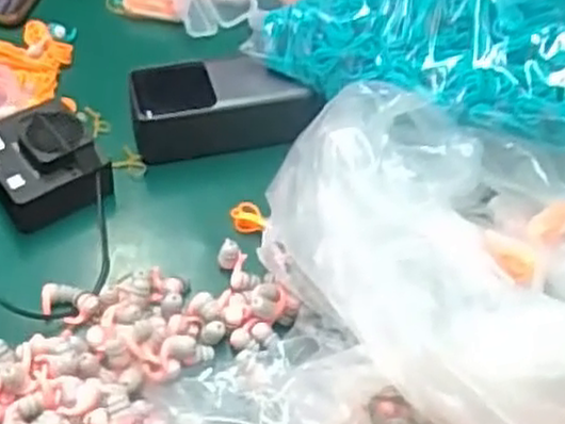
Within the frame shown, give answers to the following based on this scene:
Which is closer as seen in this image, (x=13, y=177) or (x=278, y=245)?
(x=278, y=245)

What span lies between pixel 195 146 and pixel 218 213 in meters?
0.057

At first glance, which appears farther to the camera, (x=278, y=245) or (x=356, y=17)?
(x=356, y=17)

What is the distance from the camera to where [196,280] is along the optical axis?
0.529 metres

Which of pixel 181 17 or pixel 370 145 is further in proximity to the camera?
pixel 181 17

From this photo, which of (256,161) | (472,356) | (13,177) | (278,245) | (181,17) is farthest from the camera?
(181,17)

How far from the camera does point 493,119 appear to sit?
1.709 ft

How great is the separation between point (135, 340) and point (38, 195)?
0.126 m

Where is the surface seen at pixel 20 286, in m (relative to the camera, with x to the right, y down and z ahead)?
(-0.175, 0.050, 0.528)

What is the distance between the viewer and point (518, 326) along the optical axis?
368 millimetres

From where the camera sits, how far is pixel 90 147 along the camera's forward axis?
1.722ft

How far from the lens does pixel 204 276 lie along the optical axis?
52.8 centimetres

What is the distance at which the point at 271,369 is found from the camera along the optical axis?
45.6cm

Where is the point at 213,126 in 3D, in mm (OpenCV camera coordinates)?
(-48, -60, 558)

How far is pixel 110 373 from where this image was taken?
17.78 inches

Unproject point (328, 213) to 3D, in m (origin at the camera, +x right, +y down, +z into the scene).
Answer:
(0.024, 0.001, 0.408)

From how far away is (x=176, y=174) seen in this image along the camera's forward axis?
1.896ft

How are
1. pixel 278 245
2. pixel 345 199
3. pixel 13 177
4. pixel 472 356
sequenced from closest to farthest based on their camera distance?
pixel 472 356 → pixel 345 199 → pixel 278 245 → pixel 13 177

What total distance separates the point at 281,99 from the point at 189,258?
129mm

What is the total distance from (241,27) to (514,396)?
414mm

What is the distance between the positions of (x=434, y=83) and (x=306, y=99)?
0.294 ft

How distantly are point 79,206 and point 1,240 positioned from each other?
58 millimetres

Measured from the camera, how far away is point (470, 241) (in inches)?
16.72
